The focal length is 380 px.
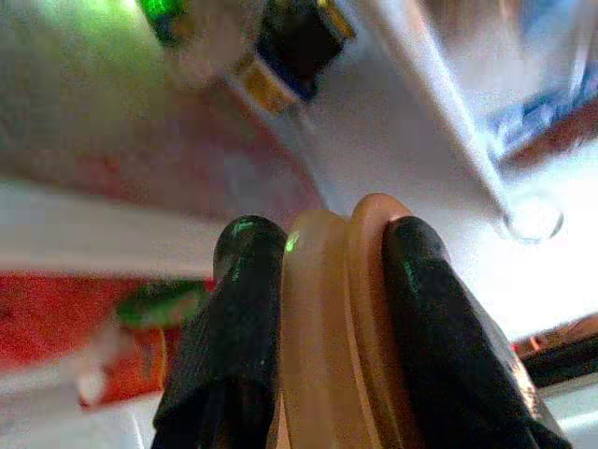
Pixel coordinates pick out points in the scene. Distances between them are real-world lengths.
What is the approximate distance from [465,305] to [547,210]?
369mm

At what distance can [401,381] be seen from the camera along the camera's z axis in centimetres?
6.6

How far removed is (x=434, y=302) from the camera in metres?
0.07

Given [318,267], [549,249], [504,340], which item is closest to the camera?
[504,340]

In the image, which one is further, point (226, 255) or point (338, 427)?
point (226, 255)

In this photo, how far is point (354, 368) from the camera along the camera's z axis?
67 mm

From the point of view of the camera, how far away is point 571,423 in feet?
1.17

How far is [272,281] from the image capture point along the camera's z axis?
3.06 inches

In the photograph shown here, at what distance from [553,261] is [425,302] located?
37.5 cm

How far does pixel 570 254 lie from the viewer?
360 millimetres

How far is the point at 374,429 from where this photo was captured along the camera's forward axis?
0.201ft

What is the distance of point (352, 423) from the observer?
0.06 meters

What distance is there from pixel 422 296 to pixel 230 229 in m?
0.05

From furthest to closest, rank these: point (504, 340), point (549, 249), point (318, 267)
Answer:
point (549, 249), point (318, 267), point (504, 340)

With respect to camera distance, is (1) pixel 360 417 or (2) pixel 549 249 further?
(2) pixel 549 249

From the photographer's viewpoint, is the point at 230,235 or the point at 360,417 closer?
the point at 360,417

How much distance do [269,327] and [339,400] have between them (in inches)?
0.69

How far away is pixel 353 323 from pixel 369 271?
12 mm

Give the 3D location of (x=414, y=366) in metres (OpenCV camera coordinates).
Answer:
(0.019, 0.025, 0.065)

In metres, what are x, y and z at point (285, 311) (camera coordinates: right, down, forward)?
(-0.003, 0.019, 0.078)

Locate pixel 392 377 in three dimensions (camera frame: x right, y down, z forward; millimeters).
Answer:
(16, 27, 66)

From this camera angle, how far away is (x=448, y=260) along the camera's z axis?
0.266 feet

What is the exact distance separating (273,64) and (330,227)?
302 millimetres
